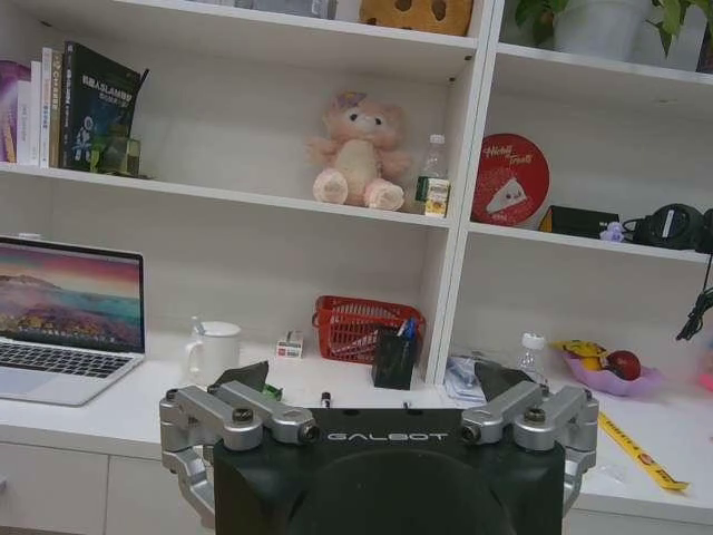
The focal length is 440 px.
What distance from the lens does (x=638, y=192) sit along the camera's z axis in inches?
43.89

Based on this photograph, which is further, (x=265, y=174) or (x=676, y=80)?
(x=265, y=174)

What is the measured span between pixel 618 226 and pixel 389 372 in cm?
59.7

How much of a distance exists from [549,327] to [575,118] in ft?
1.770

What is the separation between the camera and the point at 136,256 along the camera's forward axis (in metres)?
0.781

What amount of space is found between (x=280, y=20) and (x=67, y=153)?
522mm

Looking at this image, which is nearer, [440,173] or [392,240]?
[440,173]

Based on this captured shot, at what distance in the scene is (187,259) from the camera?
113.0 cm

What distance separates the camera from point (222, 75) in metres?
1.068

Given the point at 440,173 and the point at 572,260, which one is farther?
the point at 572,260

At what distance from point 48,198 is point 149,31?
0.493m

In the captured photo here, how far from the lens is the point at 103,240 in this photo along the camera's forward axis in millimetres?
1120

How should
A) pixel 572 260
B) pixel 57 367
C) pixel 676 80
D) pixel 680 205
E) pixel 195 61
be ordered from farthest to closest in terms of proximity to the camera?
pixel 572 260, pixel 195 61, pixel 680 205, pixel 676 80, pixel 57 367

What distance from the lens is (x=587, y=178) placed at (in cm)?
110.9

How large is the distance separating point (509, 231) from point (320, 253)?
1.552 feet

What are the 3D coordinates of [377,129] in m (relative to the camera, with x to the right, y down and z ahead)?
(0.057, -0.318, 0.982)

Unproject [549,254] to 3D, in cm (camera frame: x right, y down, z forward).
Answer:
(51.7, -4.2, 113.4)

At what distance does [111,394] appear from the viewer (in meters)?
0.692

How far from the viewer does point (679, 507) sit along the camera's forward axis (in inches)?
24.20

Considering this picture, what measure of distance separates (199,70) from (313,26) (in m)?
0.383

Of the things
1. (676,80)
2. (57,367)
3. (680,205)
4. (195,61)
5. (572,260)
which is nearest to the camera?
(57,367)

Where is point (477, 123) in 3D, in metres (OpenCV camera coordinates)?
(0.247, -0.290, 0.853)

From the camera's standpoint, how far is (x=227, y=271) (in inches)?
44.64
